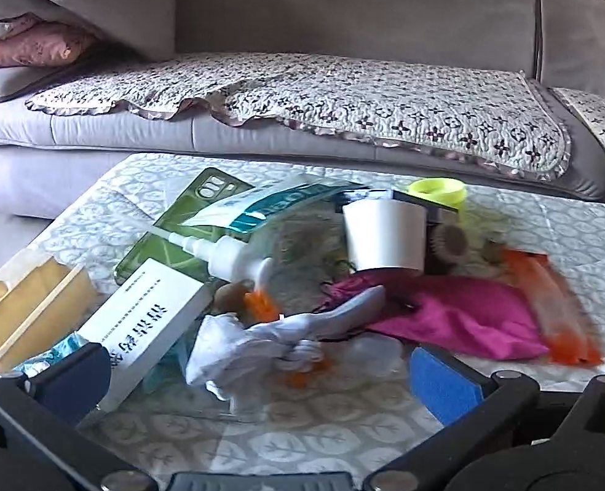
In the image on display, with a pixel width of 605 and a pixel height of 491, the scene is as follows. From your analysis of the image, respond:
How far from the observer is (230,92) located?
0.687 metres

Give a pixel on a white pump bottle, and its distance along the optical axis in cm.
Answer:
(230, 254), 22.7 cm

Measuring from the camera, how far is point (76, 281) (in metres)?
0.218

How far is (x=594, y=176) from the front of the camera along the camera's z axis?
60.9 cm

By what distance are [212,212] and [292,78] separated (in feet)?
2.039

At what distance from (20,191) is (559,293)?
89.4 cm

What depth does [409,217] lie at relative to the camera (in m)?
0.226

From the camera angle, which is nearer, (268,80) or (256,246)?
(256,246)

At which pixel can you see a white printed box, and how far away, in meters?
(150, 321), 0.192 meters

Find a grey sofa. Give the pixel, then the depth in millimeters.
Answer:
[372,29], 1036 millimeters

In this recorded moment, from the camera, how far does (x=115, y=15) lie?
0.842m

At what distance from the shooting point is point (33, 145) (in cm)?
72.1

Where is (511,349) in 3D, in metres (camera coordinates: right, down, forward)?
(0.102, 0.051, 0.203)

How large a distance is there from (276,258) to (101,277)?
10.6 centimetres

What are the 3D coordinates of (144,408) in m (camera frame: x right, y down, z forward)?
(-0.066, 0.070, 0.179)

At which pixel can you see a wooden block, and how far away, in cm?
(21, 309), 20.0 cm

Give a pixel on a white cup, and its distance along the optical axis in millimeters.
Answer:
(384, 235), 226 millimeters

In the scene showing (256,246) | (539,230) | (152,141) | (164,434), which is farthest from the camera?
(152,141)

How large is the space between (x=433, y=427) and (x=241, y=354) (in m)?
0.087

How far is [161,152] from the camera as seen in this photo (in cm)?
69.5

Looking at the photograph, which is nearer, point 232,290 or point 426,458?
point 426,458

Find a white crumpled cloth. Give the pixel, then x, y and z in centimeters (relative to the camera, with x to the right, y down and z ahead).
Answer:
(255, 352), at (-1.8, 4.1, 17.4)

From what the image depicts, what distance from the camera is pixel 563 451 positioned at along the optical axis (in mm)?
61
